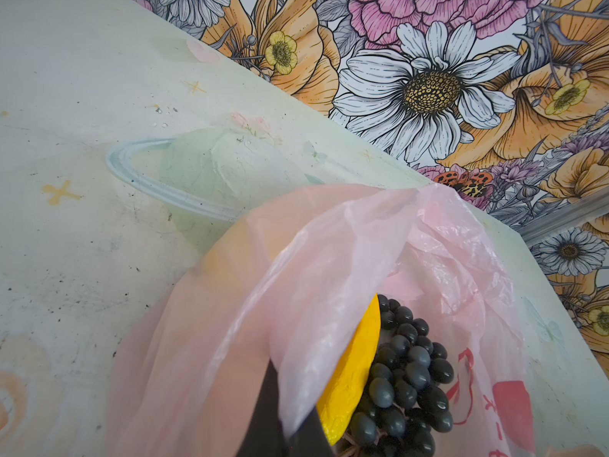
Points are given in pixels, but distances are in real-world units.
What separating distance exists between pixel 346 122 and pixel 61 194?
1.612 feet

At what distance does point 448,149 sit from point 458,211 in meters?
0.395

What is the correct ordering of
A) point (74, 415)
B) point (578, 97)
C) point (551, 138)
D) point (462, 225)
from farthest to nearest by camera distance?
point (551, 138), point (578, 97), point (462, 225), point (74, 415)

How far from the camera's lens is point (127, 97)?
0.266m

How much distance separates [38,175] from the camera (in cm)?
18.3

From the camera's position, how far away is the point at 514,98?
1.693ft

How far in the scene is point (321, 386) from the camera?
81 mm

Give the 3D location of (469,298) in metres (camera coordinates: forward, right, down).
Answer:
(0.306, 0.182, 0.073)

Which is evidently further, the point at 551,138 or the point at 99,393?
the point at 551,138

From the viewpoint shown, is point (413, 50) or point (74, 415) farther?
point (413, 50)

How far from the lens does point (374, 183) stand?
46.8 centimetres

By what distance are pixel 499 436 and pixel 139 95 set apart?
442mm

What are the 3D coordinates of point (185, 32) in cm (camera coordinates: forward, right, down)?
(39.0, -19.0, -29.1)

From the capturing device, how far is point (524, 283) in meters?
0.614

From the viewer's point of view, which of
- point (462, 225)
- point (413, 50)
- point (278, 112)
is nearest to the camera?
point (462, 225)

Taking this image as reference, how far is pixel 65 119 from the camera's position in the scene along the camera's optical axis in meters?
0.216

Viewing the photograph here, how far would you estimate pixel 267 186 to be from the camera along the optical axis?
31.7 cm

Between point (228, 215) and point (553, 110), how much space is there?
0.666m

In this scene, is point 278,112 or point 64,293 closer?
point 64,293

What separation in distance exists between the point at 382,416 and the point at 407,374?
37mm

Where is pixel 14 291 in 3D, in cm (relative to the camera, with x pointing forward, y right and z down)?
(14.7, -17.7, 3.7)

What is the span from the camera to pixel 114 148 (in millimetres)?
228

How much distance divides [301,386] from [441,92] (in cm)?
57.7
